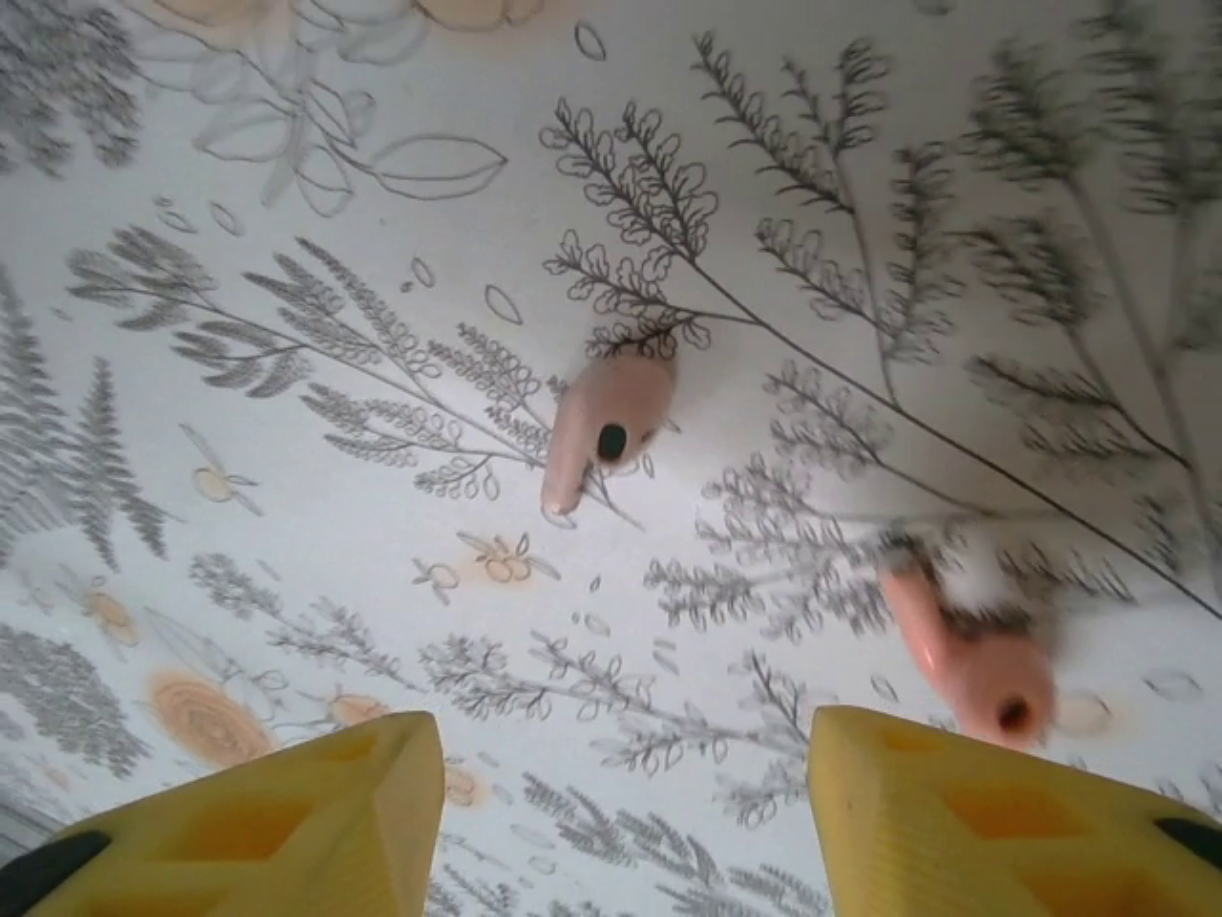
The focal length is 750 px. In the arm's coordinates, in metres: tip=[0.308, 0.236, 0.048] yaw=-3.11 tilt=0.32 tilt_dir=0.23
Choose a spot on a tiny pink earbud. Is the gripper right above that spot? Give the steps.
Tiny pink earbud: pixel (617, 402)
Spot straight below the gripper: (690, 572)
Offset right in the picture ≈ -0.007 m
Offset up in the picture ≈ 0.036 m
Picture right, in the arm's axes = (cos(yaw), sin(yaw)) = (cos(-3.11), sin(-3.11)) = (-1.000, -0.032)
Picture up, in the arm's axes = (-sin(yaw), cos(yaw)) = (0.032, -1.000)
Move = offset right × picture right + offset up × picture up = -0.007 × (-1.000, -0.032) + 0.036 × (0.032, -1.000) = (0.008, -0.036) m
New position = tip + move = (0.308, 0.236) + (0.008, -0.036) = (0.316, 0.200) m
Distance to move = √(0.008² + (-0.036)²) = 0.037 m
Lined up (within 0.02 m)? 0.037 ≥ 0.02, so no
